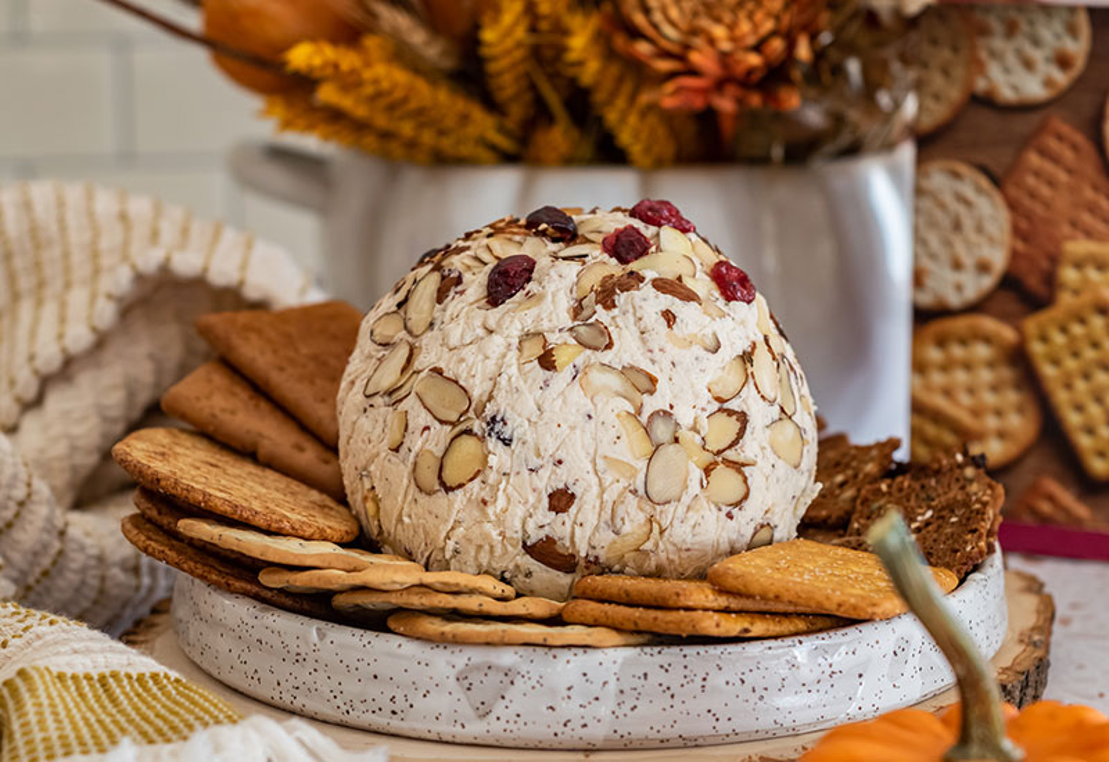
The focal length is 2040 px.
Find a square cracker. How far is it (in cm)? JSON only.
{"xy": [817, 579], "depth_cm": 46.4}
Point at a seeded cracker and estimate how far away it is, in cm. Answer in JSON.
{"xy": [691, 621], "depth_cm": 44.8}
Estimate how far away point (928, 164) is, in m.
0.639
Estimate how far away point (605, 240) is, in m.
0.507
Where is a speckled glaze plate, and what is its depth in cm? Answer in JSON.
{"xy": [575, 678], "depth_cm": 45.3}
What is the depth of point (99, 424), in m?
0.621
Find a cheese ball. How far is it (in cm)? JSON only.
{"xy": [575, 405], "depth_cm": 47.9}
